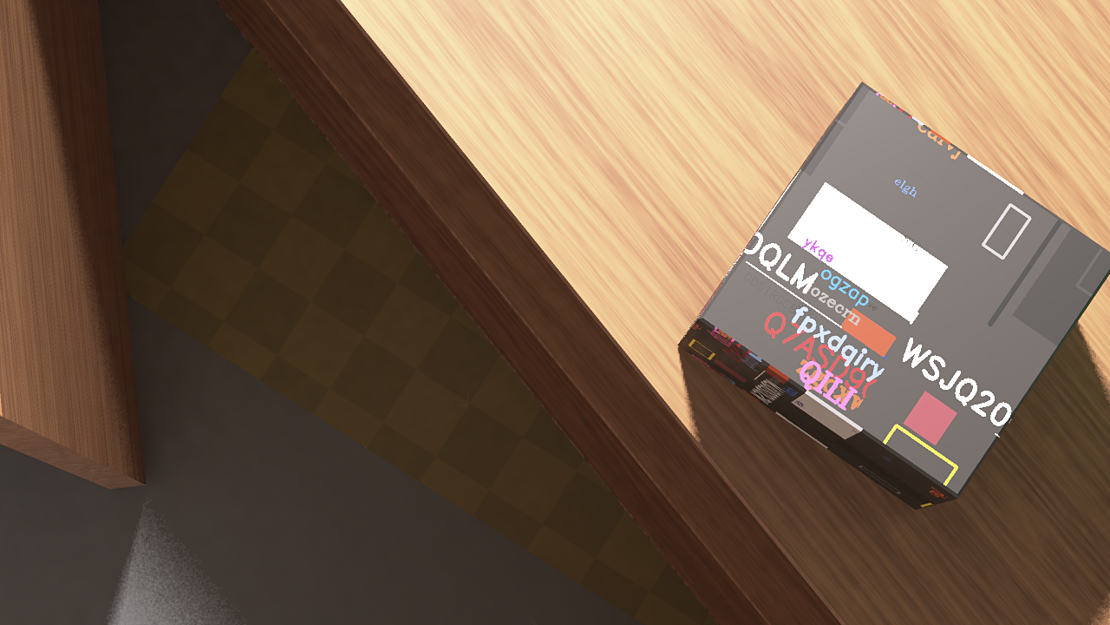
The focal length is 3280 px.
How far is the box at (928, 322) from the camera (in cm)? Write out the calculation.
Real size ≈ 7.6 cm
Edges: (768, 212), (1029, 392)
Apparent size = sqrt((1029 - 768)^2 + (392 - 212)^2) = 317 px
Distance = focal length * real size / apparent size = 3280 * 7.6 / 317 = 78.6 cm
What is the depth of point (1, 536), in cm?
125.3
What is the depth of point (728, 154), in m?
0.865
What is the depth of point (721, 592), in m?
1.249
